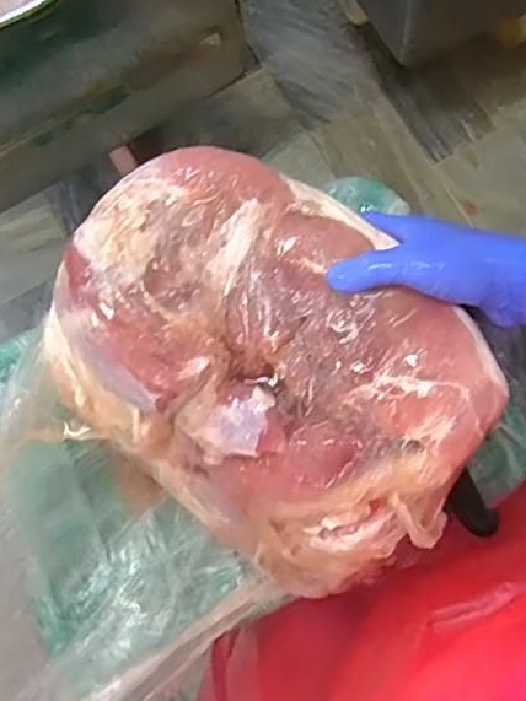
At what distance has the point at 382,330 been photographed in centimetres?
46.9

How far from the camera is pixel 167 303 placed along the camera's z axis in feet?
1.606

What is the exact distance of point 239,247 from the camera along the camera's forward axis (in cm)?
49.9

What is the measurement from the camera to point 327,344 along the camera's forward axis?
478 mm

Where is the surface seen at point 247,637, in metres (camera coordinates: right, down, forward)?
(-0.019, 0.336, 0.850)

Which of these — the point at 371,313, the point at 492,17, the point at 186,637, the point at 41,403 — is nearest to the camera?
the point at 371,313

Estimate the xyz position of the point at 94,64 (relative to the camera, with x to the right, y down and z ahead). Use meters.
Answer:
(-0.266, -0.450, 1.042)

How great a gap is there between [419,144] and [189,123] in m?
0.510

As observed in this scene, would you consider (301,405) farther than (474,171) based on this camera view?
No

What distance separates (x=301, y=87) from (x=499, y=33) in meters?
0.445

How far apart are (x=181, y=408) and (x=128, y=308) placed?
80mm

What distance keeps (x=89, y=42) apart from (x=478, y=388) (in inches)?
33.28

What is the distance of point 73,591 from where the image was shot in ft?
2.283

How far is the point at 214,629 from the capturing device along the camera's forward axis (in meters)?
0.657

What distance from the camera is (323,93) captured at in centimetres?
153.4

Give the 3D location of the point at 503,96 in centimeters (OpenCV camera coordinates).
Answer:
(56.7, -59.9, 158.5)

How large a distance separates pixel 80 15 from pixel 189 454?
743 mm

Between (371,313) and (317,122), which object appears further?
(317,122)

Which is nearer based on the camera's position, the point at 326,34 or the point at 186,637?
the point at 186,637

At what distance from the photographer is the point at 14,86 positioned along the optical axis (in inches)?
39.94

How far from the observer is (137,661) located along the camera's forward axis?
0.641 m

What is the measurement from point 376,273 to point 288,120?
1.145 m

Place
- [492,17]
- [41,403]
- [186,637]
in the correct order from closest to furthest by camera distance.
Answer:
[41,403]
[186,637]
[492,17]
